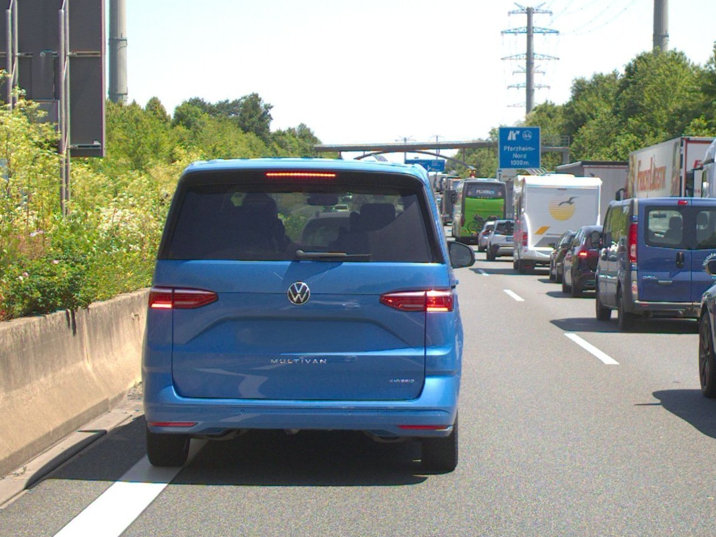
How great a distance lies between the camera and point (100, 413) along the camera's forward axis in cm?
1469

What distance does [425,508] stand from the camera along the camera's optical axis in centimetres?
1038

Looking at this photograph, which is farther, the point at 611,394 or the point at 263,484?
the point at 611,394

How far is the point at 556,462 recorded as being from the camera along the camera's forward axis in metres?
12.3

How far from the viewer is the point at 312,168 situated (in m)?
11.2

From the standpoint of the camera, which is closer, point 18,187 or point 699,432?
point 699,432

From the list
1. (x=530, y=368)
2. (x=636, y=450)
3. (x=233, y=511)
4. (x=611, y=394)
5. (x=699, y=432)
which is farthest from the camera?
(x=530, y=368)

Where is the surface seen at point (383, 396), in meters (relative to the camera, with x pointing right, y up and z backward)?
(0.14, -0.72, -10.95)

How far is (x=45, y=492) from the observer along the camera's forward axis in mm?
11349

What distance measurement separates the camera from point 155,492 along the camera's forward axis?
1084cm

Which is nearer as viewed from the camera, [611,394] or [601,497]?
[601,497]

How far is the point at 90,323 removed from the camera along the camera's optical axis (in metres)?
15.4

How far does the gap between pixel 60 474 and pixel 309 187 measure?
259 centimetres

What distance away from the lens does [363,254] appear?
36.2 ft

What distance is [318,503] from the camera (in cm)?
1052

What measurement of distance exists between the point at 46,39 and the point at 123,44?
2.54 ft

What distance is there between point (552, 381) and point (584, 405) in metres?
2.62

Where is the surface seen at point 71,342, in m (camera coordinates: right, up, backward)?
(-2.14, -0.55, -14.58)

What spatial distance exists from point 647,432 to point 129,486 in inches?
186

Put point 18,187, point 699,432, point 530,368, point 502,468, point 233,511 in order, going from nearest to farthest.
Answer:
point 233,511 → point 502,468 → point 699,432 → point 18,187 → point 530,368

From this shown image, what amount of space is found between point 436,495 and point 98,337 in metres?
5.46

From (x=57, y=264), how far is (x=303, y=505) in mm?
4596

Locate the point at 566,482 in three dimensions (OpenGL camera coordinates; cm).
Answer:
(124, -126, -1146)
